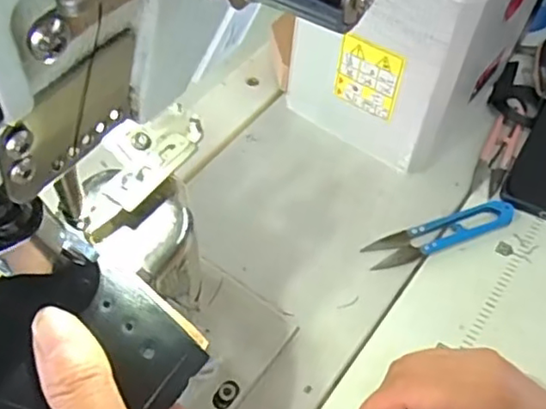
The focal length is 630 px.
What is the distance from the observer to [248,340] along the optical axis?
0.40m

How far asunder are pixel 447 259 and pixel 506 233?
0.166ft

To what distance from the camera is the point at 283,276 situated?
0.44 m

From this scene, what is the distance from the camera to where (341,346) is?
1.350 ft

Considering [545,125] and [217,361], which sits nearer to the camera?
[217,361]

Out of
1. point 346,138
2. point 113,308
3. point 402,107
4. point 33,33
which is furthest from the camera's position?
point 346,138

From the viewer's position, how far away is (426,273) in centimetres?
44.7

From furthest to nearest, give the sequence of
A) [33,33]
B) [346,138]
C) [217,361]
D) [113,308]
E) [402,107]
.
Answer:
[346,138] → [402,107] → [217,361] → [113,308] → [33,33]

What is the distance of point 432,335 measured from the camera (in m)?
0.42

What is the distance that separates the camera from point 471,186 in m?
0.49

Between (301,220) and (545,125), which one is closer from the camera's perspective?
(301,220)

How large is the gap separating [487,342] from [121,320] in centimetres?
27.7

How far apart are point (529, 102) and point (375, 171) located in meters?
0.16

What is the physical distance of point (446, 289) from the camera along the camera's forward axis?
0.44 metres

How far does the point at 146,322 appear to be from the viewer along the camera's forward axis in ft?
0.74

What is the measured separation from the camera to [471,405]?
0.32 m

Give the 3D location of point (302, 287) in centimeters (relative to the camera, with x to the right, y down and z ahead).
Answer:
(2.0, 5.8, 43.5)

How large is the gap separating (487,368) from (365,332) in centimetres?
9.9

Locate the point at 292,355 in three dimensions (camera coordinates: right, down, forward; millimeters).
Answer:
(13, 98, 406)

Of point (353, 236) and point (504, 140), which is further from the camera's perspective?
point (504, 140)

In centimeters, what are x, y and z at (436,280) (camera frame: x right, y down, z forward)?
(11.5, 5.4, 44.4)

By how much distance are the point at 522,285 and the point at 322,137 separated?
18.9cm

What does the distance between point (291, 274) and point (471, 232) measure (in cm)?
13.8
